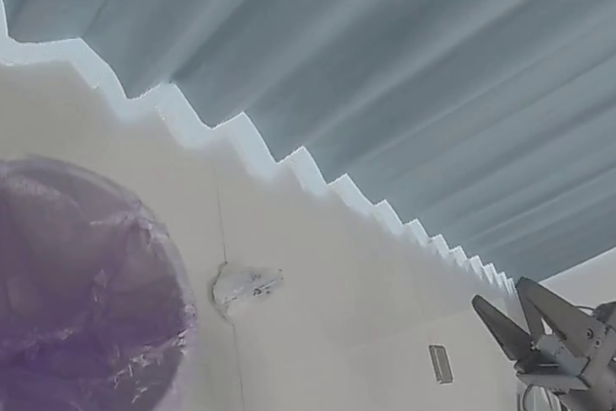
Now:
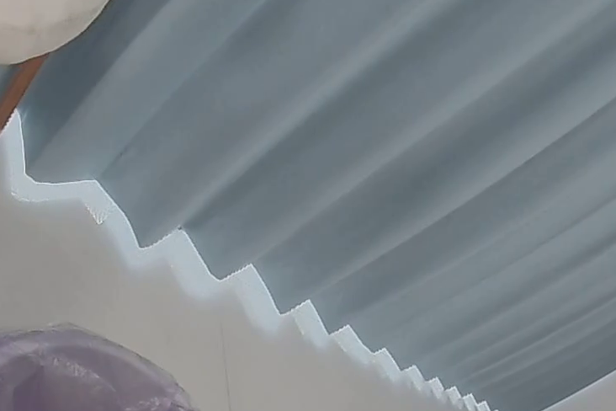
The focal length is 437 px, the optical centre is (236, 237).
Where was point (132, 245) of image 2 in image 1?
[120, 97]
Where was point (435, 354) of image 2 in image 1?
[436, 208]
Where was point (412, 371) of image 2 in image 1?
[415, 226]
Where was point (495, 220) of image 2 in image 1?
[491, 65]
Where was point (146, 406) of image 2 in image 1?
[110, 219]
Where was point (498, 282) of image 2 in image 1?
[499, 133]
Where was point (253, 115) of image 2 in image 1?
out of view
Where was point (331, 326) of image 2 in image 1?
[329, 175]
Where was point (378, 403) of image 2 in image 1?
[378, 254]
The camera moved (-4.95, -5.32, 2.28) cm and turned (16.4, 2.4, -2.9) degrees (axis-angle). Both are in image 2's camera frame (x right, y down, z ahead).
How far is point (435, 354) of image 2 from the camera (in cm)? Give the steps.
Same point in image 1: (436, 208)
Lens distortion: too large to triangulate
Depth by eye ~ 128.8 cm
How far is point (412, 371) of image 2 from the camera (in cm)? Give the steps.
Same point in image 1: (415, 226)
Lens distortion: too large to triangulate
Depth by eye ~ 143.2 cm
